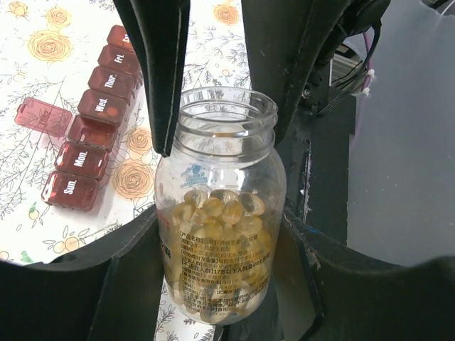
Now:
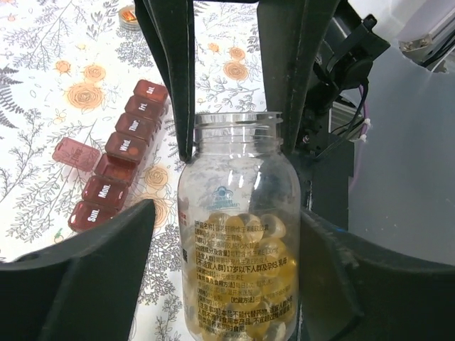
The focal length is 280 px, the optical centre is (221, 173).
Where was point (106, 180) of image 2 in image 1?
[82, 146]
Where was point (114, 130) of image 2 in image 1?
[87, 87]
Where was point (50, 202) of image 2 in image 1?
[20, 173]
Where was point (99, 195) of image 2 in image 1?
[75, 163]
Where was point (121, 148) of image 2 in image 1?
[97, 108]
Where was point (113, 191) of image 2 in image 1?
[91, 159]
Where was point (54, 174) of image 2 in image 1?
[21, 140]
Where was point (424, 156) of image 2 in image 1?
[427, 111]
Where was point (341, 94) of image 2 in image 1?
[344, 41]
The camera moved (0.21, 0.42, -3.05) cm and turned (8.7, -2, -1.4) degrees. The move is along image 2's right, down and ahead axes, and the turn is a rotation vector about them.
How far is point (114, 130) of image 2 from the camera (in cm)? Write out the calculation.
Match in image 1: (87, 87)
Lens distortion: small
Corrected for the turn = (87, 87) rotated by (-8.7, 2, 1.4) degrees = (105, 130)
Shift in x = 105 - 114 = -9 px, too small to triangulate
Depth ≈ 33.4 cm
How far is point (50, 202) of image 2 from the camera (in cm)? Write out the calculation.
Match in image 1: (20, 173)
Lens distortion: small
Corrected for the turn = (20, 173) rotated by (-8.7, 2, 1.4) degrees = (32, 211)
Shift in x = 32 - 50 = -18 px
Pixels from centre = 32 - 221 = -189 px
Depth = (focal length * move right - pixels from centre * move ahead) / shift = (280 * 0.21 - (-189) * (-3.05)) / (-18) = (58.8 - 576.45) / (-18) = -517.65 / (-18) = 28.8 cm
